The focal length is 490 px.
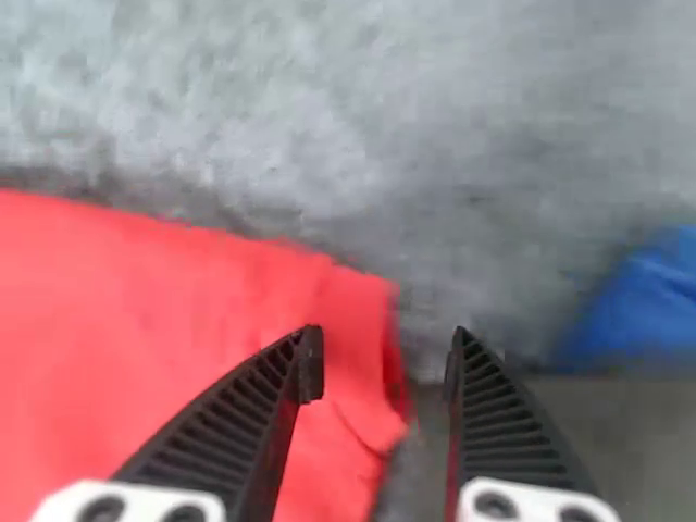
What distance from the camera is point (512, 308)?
0.166m

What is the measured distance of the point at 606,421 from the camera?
130 mm

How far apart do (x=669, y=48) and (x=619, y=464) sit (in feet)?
0.406

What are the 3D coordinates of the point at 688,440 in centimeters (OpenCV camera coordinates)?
(8.9, 4.7, 12.6)

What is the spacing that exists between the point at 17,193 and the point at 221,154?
0.203ft

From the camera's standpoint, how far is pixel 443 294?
0.164m

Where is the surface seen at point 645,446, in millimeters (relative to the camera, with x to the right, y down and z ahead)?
(78, 49, 128)

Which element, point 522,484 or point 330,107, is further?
point 330,107

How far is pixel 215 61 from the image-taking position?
14.7cm

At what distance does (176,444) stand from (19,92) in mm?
120

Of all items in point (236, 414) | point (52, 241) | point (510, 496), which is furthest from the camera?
point (52, 241)

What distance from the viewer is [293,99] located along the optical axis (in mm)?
150

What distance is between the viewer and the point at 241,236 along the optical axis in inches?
6.20

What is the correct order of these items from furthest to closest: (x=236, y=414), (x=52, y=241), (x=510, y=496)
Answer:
(x=52, y=241), (x=236, y=414), (x=510, y=496)

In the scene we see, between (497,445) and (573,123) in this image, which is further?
(573,123)

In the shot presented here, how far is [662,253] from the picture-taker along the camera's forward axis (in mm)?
157

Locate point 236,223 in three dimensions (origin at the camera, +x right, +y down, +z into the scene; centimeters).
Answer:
(-3.4, -1.1, 15.7)

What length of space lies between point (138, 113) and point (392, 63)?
0.255 ft

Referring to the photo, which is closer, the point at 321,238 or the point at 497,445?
the point at 497,445

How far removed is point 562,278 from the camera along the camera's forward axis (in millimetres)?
165

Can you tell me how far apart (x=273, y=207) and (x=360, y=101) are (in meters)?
0.042

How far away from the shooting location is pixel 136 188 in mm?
153

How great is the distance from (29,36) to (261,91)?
0.068 m
